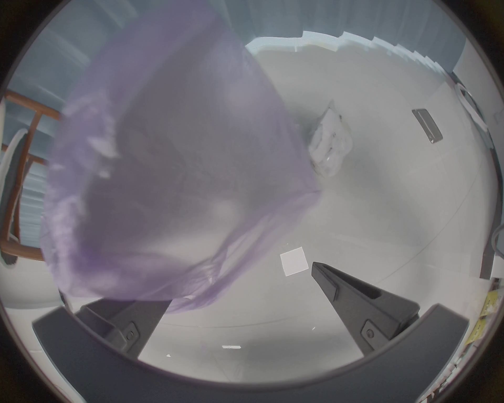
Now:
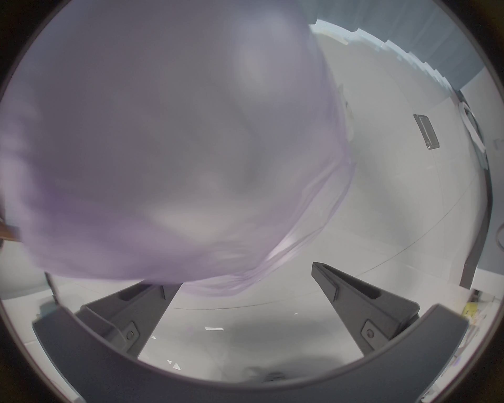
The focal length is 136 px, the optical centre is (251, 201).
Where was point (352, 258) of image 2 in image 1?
[366, 267]
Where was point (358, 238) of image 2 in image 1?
[371, 246]
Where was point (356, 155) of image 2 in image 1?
[359, 162]
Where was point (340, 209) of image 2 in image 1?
[348, 219]
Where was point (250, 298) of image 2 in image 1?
[264, 315]
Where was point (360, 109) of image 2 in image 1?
[357, 115]
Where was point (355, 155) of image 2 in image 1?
[358, 163]
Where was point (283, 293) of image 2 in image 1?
[297, 309]
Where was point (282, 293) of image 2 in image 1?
[297, 309]
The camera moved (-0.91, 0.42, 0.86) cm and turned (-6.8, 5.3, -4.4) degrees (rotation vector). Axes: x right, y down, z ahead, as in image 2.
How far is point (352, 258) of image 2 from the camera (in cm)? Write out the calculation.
In image 1: (366, 267)
Lens distortion: too large to triangulate
Depth by eye ≈ 21.2 cm
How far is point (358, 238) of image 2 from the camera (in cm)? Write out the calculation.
In image 1: (371, 246)
Lens distortion: too large to triangulate
Depth by eye ≈ 21.3 cm
